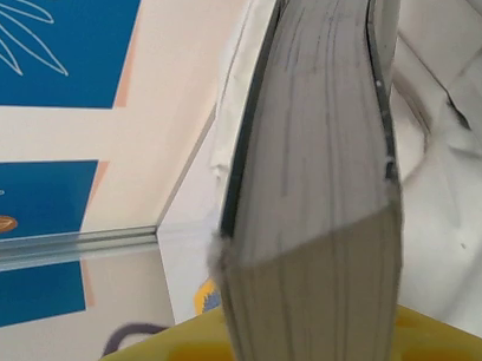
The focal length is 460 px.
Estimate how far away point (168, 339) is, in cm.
7.2
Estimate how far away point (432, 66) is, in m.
0.324
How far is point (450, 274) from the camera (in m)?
0.289
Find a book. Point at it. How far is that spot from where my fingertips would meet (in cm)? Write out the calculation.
Where the fingertips would meet: at (319, 319), depth ≈ 9.4 cm
Book: at (306, 264), depth ≈ 4.5 cm
Forward = object depth - fingertip depth = 4.5 - 9.4 = -4.9 cm
Right of the fingertips ≈ -0.2 cm
Down from the fingertips ≈ -2.3 cm
Total distance = √(forward² + right² + down²) = √((-4.9)² + (-0.2)² + (-2.3)²) = 5.4 cm
